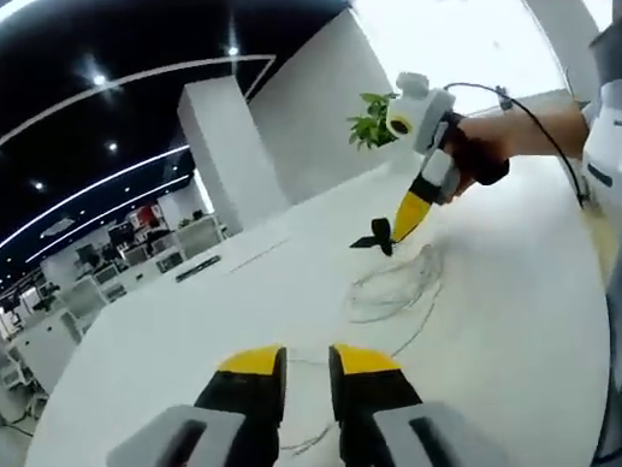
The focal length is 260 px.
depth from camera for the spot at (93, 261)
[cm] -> 308.3
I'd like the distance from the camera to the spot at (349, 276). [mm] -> 287
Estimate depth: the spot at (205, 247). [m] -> 2.159
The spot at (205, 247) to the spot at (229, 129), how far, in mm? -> 1450
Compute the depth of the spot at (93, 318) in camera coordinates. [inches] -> 58.9
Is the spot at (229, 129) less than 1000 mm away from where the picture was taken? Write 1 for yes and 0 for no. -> 0
